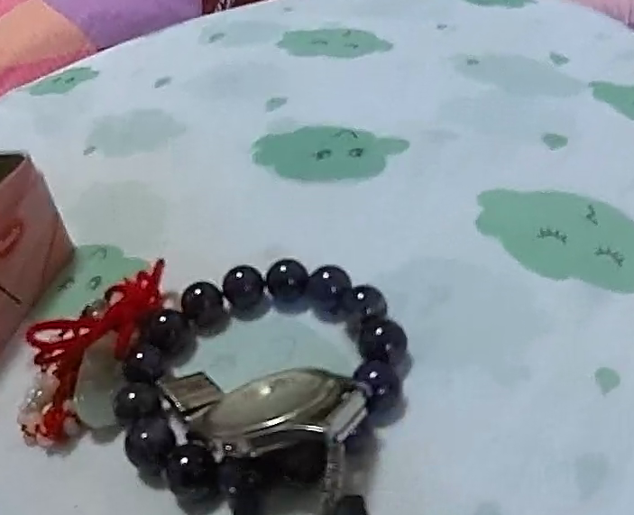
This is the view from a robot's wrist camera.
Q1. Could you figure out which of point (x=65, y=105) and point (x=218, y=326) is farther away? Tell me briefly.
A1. Point (x=65, y=105), I'd say.

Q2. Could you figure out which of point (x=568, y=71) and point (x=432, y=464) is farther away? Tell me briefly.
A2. Point (x=568, y=71), I'd say.

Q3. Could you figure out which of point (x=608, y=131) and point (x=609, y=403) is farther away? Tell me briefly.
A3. Point (x=608, y=131), I'd say.

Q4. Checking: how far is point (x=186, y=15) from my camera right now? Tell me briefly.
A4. 77.8 cm.

